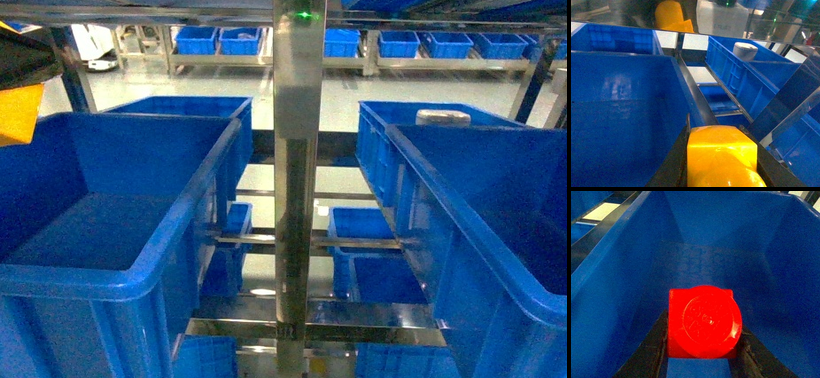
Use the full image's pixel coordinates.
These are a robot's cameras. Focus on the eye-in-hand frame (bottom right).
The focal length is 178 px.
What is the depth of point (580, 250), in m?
0.449
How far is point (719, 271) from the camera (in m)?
0.460
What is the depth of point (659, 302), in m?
0.368
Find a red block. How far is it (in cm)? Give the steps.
Pixel: (704, 322)
Opposite edges: (668, 322), (742, 322)
Size in the image = 742 − 668 = 74 px
True size ≈ 3.1 cm
Depth = focal length × true size / size in the image = 178 × 3.1 / 74 = 7.5 cm
